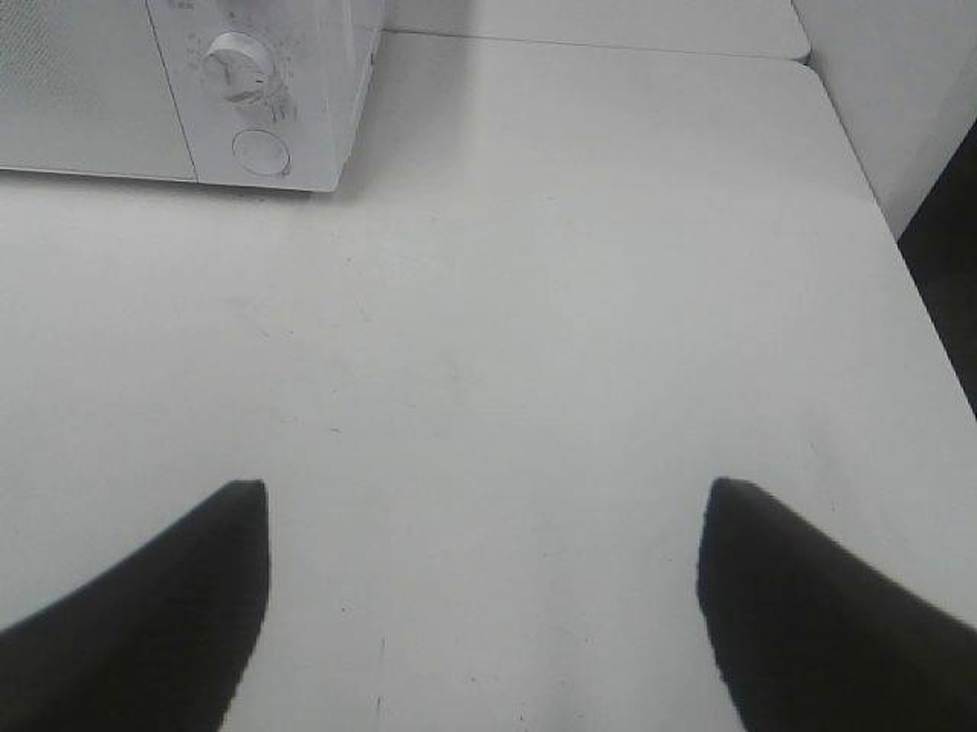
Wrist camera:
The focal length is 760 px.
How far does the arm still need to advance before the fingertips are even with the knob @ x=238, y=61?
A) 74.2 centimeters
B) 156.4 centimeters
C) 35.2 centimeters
C
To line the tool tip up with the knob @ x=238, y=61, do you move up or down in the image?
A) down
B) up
B
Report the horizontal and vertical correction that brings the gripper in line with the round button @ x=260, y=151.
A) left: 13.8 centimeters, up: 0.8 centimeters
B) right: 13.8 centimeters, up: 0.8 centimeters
A
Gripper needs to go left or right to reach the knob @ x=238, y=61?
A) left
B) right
A
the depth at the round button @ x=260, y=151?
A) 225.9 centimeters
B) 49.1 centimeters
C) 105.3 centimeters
B
